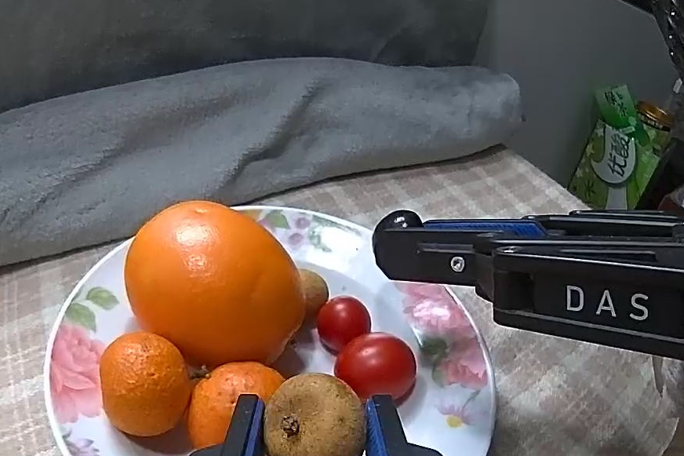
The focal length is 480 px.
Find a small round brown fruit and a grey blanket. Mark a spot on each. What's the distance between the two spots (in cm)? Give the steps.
Small round brown fruit: at (314, 416), depth ≈ 10.9 cm
Grey blanket: at (70, 172), depth ≈ 23.8 cm
Offset across the image ≈ 16.4 cm
Depth offset = 23.8 - 10.9 = 12.9 cm
Straight-line distance = sqrt(offset across the image^2 + depth offset^2) = sqrt(16.4^2 + 12.9^2) = 20.9 cm
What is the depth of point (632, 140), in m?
0.579
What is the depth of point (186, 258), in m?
0.168
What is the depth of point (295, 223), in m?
0.248
